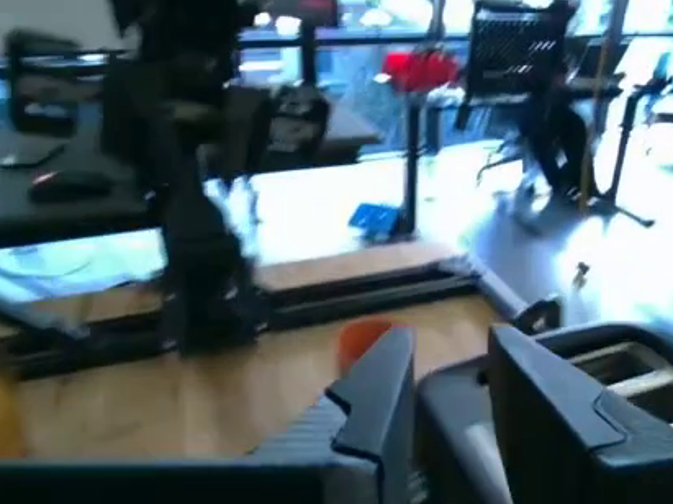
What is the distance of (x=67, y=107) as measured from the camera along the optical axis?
1.158 ft

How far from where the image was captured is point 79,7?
2737mm

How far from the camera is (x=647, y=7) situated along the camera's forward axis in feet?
13.445

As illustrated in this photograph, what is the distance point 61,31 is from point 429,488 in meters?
3.066

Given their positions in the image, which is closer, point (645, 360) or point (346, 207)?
point (645, 360)

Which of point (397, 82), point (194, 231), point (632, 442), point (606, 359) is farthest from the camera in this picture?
point (397, 82)

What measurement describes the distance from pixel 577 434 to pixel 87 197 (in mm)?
1030

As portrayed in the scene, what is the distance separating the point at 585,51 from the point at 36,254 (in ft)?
9.412

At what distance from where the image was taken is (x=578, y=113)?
3.186 metres

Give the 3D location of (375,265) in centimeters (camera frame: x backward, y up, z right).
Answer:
(-84.7, -2.2, 6.5)

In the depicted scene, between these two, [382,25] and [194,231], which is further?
[382,25]

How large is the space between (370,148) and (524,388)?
976mm

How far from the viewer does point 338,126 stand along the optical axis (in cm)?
107.8

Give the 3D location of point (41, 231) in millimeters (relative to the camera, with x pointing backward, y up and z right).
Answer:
(-914, 32, -467)

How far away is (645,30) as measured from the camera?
4192 mm

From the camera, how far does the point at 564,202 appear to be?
3530 millimetres

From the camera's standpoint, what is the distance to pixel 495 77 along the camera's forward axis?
237.5cm

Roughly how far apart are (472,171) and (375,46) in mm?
1134

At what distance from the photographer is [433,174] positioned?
13.114 ft

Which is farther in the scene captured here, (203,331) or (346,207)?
(346,207)

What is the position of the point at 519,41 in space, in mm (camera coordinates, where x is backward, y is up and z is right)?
(-2347, 959, 835)

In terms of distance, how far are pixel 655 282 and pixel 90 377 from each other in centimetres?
271.6

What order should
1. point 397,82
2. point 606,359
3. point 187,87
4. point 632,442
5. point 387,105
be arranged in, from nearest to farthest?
point 632,442 < point 187,87 < point 606,359 < point 397,82 < point 387,105
